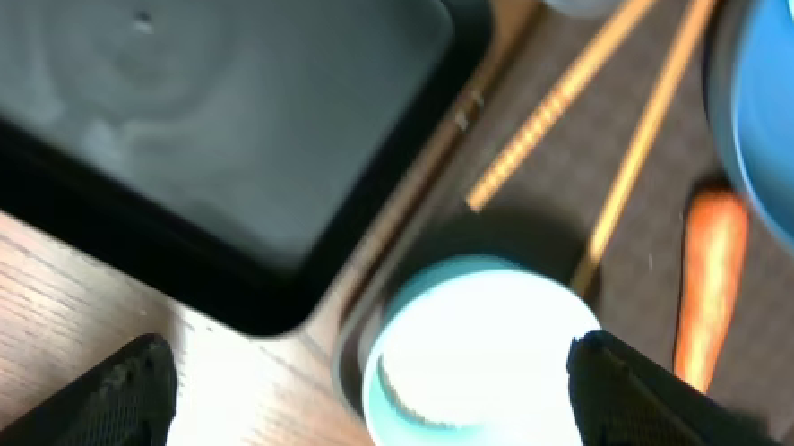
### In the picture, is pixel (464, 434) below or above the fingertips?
Below.

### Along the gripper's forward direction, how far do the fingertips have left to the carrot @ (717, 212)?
18.4 centimetres.

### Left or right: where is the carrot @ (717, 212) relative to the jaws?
Right.

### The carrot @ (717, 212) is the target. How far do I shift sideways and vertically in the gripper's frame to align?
Right by 17.7 centimetres, down by 8.4 centimetres.

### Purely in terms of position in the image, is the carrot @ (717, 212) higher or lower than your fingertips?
Higher.

